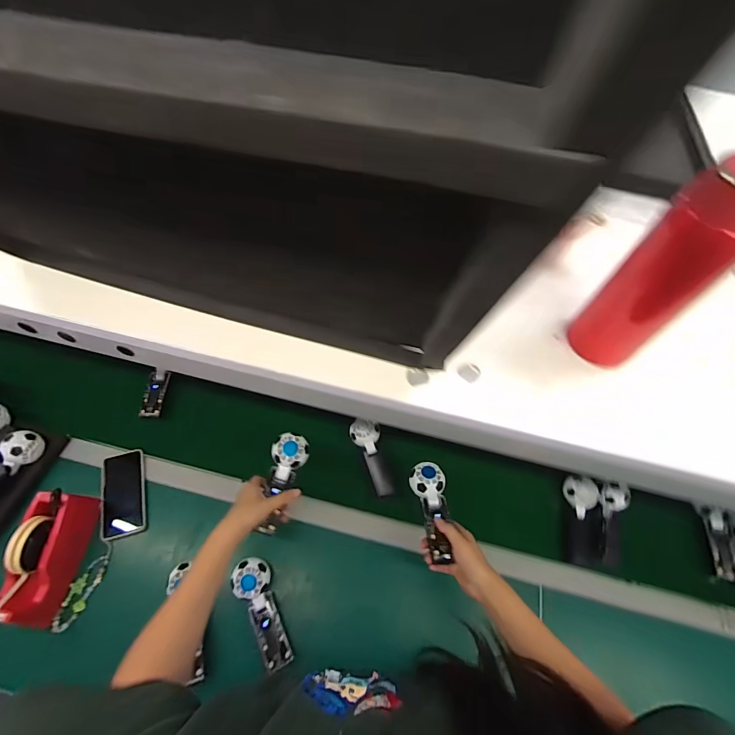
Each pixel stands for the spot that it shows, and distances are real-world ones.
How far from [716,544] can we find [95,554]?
1243 mm

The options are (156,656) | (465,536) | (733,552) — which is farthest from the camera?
(733,552)

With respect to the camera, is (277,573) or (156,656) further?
(277,573)

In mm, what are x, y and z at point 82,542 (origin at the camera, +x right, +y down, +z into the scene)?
(-527, 324, 709)

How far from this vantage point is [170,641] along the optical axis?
456 mm

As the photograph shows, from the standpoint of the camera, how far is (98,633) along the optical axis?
668 millimetres

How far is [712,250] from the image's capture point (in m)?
0.26

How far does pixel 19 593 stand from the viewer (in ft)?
2.04

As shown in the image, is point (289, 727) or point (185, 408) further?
point (185, 408)

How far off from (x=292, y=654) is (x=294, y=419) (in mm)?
483

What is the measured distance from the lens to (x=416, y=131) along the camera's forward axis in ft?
0.25

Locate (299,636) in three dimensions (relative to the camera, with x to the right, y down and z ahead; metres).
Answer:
(-0.116, 0.460, 0.655)

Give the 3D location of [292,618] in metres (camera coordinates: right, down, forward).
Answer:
(-0.133, 0.444, 0.676)

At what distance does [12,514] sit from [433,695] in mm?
848

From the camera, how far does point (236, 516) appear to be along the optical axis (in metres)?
0.58

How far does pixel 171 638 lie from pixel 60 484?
53.2cm

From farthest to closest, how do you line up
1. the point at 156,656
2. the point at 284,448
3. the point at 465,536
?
1. the point at 284,448
2. the point at 465,536
3. the point at 156,656

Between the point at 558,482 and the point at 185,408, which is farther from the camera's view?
the point at 185,408

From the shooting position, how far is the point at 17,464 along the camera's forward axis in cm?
73.8

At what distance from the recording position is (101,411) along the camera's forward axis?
0.83m

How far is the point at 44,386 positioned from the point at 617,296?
0.98 m

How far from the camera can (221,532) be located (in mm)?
549

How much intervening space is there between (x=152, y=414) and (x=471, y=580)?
707mm
